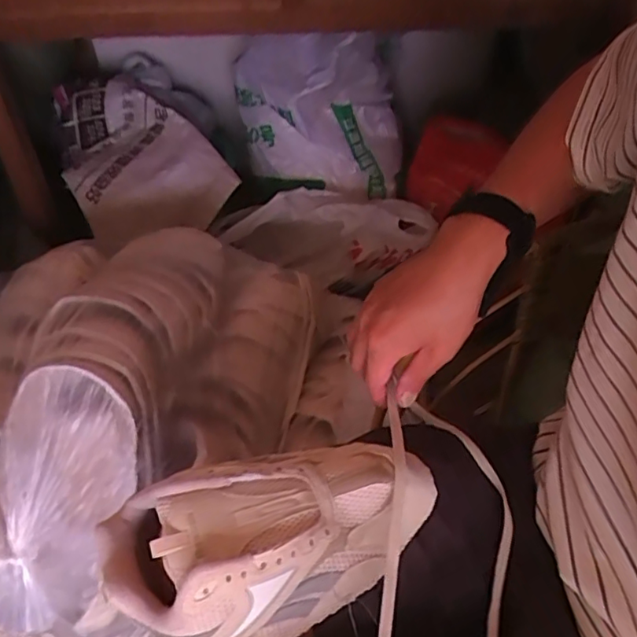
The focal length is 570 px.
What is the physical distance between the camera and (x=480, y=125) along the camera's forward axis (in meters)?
1.10

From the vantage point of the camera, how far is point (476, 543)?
43.9 cm

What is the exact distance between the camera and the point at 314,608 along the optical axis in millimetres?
401

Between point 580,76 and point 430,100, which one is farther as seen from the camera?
point 430,100

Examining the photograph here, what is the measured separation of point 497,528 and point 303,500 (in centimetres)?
15.9

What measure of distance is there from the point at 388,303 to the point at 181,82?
118.9 cm

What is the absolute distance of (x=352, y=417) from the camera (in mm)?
757

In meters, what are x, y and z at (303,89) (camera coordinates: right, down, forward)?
(-0.026, -0.412, 1.029)

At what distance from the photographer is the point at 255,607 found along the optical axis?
374mm

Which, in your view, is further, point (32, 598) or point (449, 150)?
point (449, 150)

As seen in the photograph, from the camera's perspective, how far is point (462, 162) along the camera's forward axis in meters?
1.13

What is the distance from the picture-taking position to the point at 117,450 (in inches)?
23.08

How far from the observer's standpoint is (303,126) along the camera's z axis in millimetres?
1103

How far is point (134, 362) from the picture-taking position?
23.76 inches

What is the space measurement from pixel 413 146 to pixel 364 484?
33.38 inches

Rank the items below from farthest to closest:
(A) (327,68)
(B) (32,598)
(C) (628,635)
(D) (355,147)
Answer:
(D) (355,147) > (A) (327,68) > (B) (32,598) > (C) (628,635)

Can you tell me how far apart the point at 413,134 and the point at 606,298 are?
823mm

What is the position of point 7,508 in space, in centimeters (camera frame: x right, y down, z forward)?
(-30.9, 18.9, 56.9)

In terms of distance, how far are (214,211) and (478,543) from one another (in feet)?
2.77

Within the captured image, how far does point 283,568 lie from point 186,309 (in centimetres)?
41.7

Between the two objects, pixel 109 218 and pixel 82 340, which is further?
pixel 109 218

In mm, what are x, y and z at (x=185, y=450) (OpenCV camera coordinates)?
(-140, 139, 603)

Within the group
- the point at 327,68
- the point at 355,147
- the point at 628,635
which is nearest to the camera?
the point at 628,635
